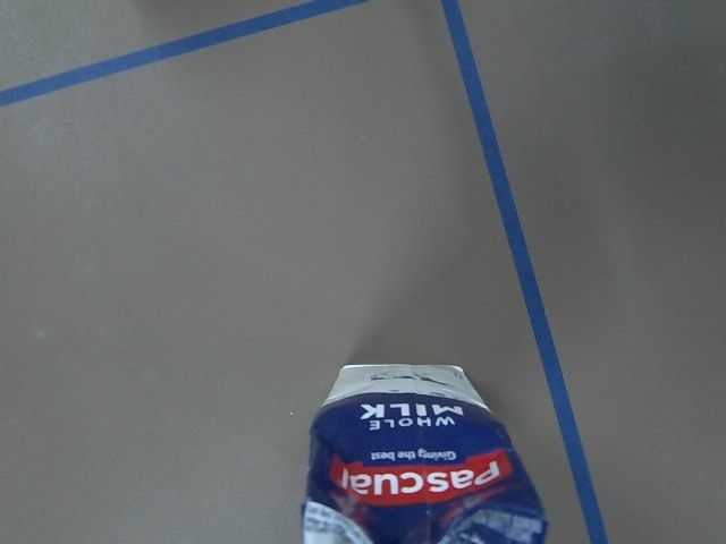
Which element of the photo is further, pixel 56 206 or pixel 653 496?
pixel 56 206

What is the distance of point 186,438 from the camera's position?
0.33 meters

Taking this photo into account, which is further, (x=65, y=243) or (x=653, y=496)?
(x=65, y=243)

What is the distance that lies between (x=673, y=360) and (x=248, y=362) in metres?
0.26

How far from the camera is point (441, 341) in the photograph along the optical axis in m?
0.33

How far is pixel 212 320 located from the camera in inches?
13.15

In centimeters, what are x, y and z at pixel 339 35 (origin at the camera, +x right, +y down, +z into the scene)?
(-1.5, -15.2, 33.5)

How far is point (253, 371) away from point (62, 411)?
0.418ft

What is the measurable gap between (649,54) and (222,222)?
28.5 cm

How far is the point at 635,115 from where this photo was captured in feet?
1.06

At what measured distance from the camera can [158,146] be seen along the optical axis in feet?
1.11

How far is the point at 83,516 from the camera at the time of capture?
335mm

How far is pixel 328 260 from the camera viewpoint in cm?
33.1

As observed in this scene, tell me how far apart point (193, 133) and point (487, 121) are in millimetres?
186

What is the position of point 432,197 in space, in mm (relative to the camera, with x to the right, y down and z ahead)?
(43, -48, 329)

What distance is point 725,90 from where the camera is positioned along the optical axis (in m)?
0.32

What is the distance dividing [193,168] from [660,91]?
0.968 ft

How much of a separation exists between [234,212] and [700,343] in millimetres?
297

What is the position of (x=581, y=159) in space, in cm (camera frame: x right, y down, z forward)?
(13.4, -7.1, 32.4)

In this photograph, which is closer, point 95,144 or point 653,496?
point 653,496

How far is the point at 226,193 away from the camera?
336 mm
